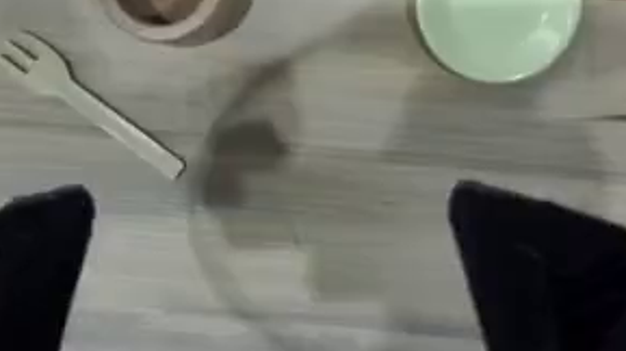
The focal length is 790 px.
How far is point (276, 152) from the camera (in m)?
0.412
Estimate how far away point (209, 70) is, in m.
0.410
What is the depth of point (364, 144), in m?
0.409
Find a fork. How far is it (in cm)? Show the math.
Position in the image: (31, 59)
Endpoints: (7, 41), (176, 177)
Size in pixels = sqrt((176 - 7)^2 + (177 - 41)^2) = 217 px
True size ≈ 11.4 cm
Distance = focal length * true size / size in pixels = 790 * 11.4 / 217 = 41.5 cm
